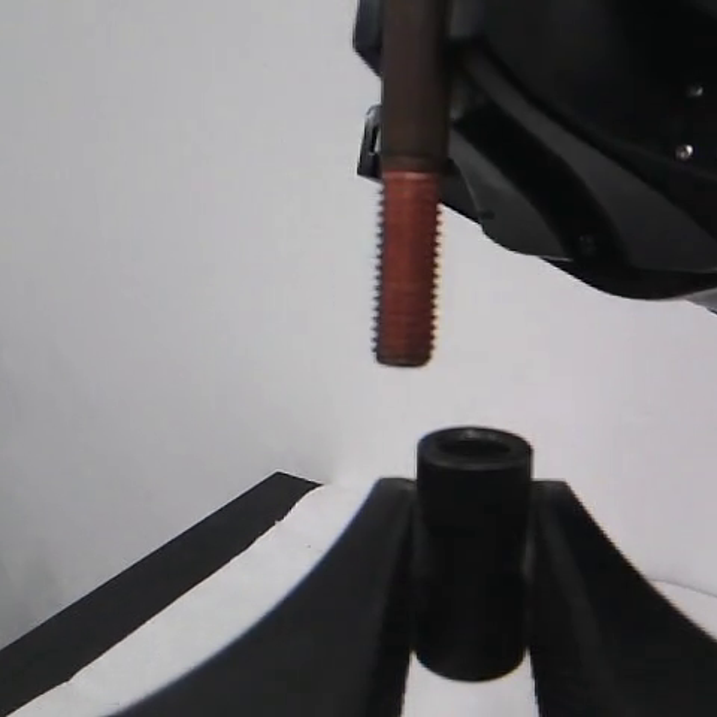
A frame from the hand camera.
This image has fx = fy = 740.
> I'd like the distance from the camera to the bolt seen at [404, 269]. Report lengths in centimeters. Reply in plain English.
Looking through the camera, the bolt seen at [404, 269] is about 9.3 centimeters away.
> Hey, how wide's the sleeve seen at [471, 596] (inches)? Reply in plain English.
The width across the sleeve seen at [471, 596] works out to 0.6 inches.
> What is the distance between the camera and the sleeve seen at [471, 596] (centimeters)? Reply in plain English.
Relative to the camera, the sleeve seen at [471, 596] sits at a depth of 10.1 centimeters.
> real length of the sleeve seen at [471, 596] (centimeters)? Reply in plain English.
The object referred to as the sleeve seen at [471, 596] is roughly 3.4 centimeters long.
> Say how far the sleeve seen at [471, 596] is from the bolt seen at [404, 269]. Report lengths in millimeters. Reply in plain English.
The direct distance between the sleeve seen at [471, 596] and the bolt seen at [404, 269] works out to 45 millimeters.
